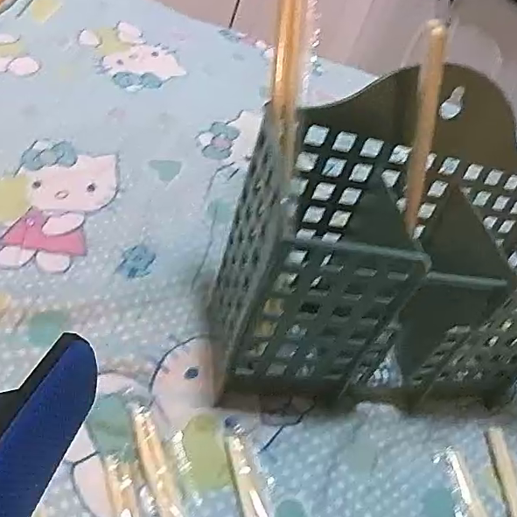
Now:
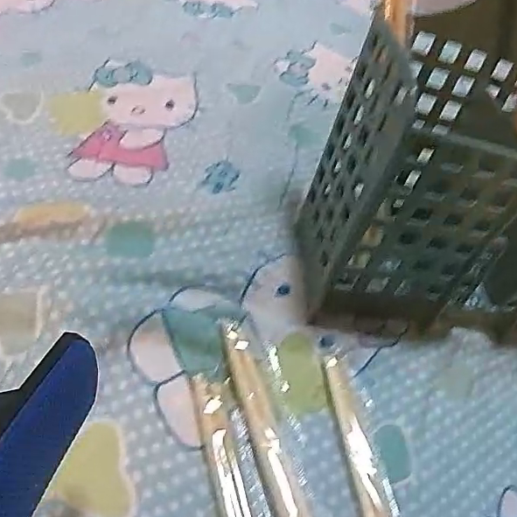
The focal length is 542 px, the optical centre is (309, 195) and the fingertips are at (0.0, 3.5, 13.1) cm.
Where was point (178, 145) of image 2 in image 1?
[97, 229]
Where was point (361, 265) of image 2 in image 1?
[259, 352]
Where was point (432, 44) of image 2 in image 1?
[325, 135]
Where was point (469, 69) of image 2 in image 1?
[366, 155]
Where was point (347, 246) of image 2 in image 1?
[241, 337]
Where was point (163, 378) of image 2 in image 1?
[78, 458]
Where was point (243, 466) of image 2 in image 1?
out of view
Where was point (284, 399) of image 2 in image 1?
[189, 477]
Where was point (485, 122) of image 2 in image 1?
[380, 209]
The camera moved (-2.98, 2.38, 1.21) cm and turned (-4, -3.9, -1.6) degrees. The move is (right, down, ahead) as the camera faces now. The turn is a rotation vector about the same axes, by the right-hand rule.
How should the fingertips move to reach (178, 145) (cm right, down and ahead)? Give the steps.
Match in image 1: (97, 229)
Lens distortion: too large to triangulate
Depth ≈ 29.3 cm
Right of the camera ≈ -7.3 cm
Down from the camera ≈ -2.8 cm
From the fingertips = (right, down, depth) − fingertips = (-7.3, -2.8, 29.3) − (0.0, 3.5, 13.1) = (-7.3, -6.3, 16.2) cm
If I closed now, would that point be between the fingertips? no
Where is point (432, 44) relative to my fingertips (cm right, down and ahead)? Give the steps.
Match in image 1: (325, 135)
Lens distortion: too large to triangulate
Depth ≈ 23.3 cm
Right of the camera ≈ 5.5 cm
Down from the camera ≈ -6.8 cm
From the fingertips = (right, down, depth) − fingertips = (5.5, -6.8, 23.3) − (0.0, 3.5, 13.1) = (5.5, -10.3, 10.2) cm
If I closed now, would that point be between the fingertips? no
